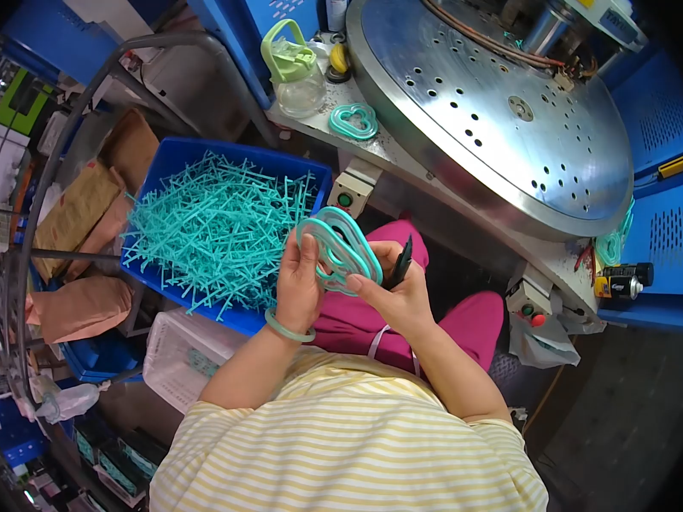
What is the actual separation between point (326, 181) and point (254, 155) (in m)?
0.327

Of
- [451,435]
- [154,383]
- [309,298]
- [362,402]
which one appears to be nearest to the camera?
[451,435]

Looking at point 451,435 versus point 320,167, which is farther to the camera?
point 320,167

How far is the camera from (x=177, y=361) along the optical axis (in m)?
0.968

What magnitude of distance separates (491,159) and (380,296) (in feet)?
1.264

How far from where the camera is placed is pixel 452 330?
550 millimetres

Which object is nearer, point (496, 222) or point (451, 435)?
point (451, 435)

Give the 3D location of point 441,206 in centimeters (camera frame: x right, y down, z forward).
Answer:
(38.7, -19.3, 95.0)

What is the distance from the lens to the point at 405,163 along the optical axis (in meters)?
0.546

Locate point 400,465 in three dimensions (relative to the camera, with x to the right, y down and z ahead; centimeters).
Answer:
(5.8, 19.3, 18.0)

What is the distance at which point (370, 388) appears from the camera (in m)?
0.295

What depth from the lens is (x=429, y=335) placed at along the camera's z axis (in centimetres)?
29.2

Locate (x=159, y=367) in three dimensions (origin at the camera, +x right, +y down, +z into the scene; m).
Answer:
(-0.785, 0.482, 0.860)

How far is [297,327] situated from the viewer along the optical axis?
0.321 meters

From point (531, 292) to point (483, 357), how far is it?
22.3 cm

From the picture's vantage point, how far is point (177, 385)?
924 mm

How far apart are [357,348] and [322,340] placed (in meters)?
0.067

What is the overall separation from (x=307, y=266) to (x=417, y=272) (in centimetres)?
12.7

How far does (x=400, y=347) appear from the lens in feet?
1.335

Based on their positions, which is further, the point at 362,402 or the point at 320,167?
the point at 320,167

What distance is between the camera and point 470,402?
0.297 m

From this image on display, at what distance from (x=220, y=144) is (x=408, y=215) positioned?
2.327ft

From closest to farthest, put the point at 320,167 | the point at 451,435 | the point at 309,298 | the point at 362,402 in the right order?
1. the point at 451,435
2. the point at 362,402
3. the point at 309,298
4. the point at 320,167
